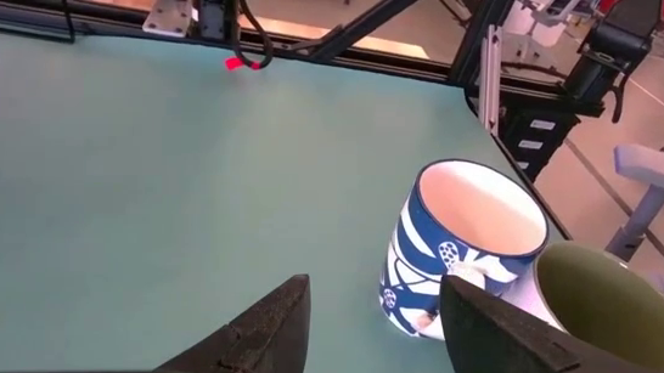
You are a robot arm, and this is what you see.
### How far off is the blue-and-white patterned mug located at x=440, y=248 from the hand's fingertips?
0.116 meters

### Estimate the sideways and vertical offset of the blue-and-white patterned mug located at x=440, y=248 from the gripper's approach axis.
right 0.045 meters, then down 0.032 meters

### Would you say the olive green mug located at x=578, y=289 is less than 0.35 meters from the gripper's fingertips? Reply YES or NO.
YES

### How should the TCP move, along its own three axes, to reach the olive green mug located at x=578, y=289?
right 0.149 meters, then down 0.076 meters, then forward 0.135 meters

